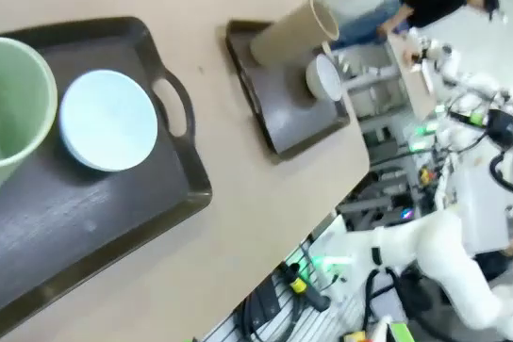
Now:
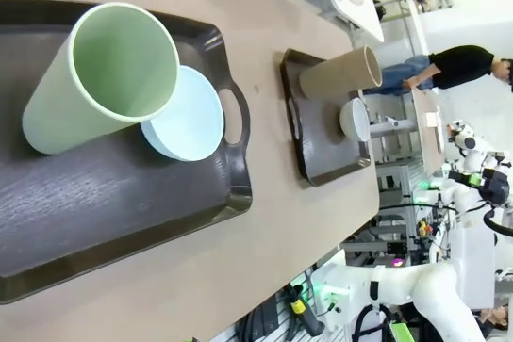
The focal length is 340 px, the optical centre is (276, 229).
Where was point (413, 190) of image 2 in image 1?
[408, 138]
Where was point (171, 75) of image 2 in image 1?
[48, 97]
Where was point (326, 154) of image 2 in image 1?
[297, 122]
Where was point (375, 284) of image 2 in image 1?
[376, 250]
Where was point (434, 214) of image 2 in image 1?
[434, 158]
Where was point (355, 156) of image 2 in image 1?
[333, 117]
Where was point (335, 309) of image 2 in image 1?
[340, 279]
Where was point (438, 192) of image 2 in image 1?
[434, 135]
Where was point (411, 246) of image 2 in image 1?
[416, 196]
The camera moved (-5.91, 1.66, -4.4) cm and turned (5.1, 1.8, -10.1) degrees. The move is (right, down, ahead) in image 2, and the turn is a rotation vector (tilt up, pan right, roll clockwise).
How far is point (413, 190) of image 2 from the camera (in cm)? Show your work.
In image 1: (408, 138)
Lens distortion: too large to triangulate
Estimated depth: about 258.7 cm
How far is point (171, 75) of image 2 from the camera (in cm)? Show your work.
In image 1: (48, 97)
Lens distortion: too large to triangulate
Estimated depth: about 21.8 cm
